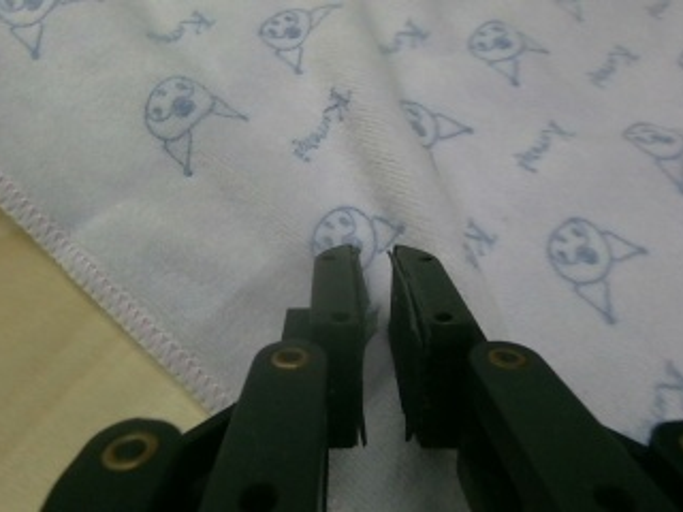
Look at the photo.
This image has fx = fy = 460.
(1) I need the actual distance from the stitched hem seen at (45, 229) to the surface at (210, 112), not the on-screen one. No need to be exact.
Solution: 62 mm
(2) I need the actual distance from the surface at (483, 263) to the surface at (308, 156), not the on-screen one. No need to be exact.
Solution: 61 mm
(3) I need the actual distance from the surface at (355, 56) to the surface at (666, 58), not the on-screen one. No need to be exact.
Solution: 148 mm
(4) I need the actual distance from the surface at (662, 65) to the surface at (214, 372), not the on-screen one. No need to be exact.
Solution: 232 mm
(5) Distance of the stitched hem seen at (45, 229) from the lens? No need to be exact.
Solution: 100 mm
(6) Depth estimate for the surface at (666, 58), please. No need to be exact.
Solution: 211 mm
(7) Is distance camera to the surface at (355, 56) smaller than 80 mm?
Solution: no
(8) Of the two, the surface at (662, 65) and the surface at (308, 156), which is closest to the camera?
Solution: the surface at (308, 156)
